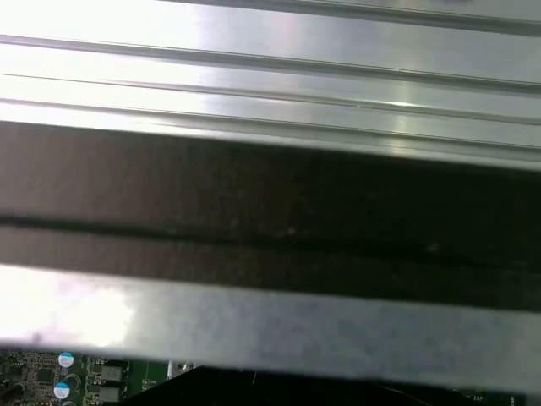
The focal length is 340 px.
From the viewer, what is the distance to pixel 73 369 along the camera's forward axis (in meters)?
0.170

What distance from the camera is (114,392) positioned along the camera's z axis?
0.164 m

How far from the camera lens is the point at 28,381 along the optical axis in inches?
6.74

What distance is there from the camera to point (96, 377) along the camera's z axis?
0.171 meters

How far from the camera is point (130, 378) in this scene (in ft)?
0.562
